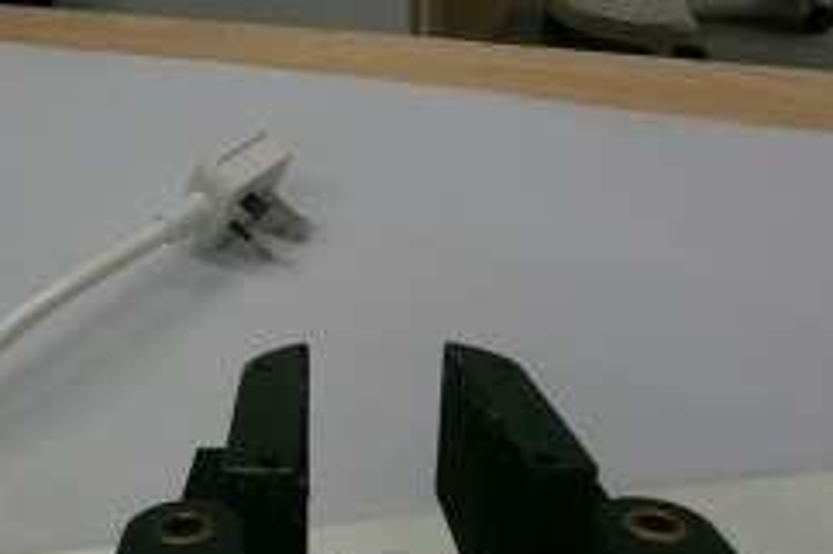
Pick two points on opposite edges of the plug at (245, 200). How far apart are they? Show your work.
True size ≈ 3.9 cm
Opposite edges: (228, 144), (263, 256)
Size in the image = √((263 − 228)² + (256 − 144)²) = 117 px
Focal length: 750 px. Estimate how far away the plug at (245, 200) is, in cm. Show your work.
Distance = focal length × true size ÷ size in the image = 750 × 3.9 ÷ 117 = 25.0 cm
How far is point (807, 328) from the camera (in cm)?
20.9
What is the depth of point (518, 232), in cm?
25.5
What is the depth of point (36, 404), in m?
0.225
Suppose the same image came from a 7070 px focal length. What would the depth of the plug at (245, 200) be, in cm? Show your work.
Distance = focal length × true size ÷ size in the image = 7070 × 3.9 ÷ 117 = 235.7 cm
